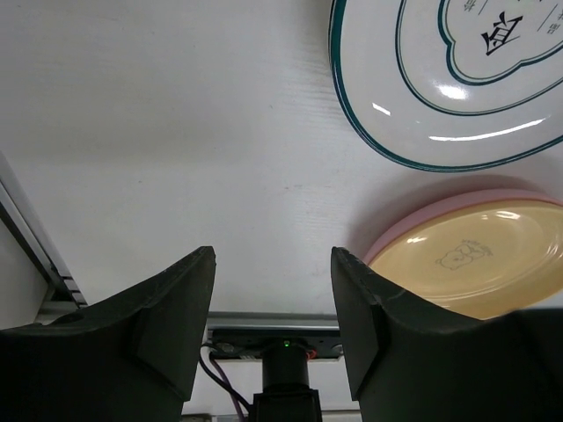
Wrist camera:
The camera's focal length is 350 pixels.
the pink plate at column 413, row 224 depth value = 26.7 cm.
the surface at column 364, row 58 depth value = 18.3 cm.
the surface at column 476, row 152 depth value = 22.4 cm.
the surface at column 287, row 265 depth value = 34.8 cm.
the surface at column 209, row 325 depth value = 43.6 cm.
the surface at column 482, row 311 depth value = 37.7 cm.
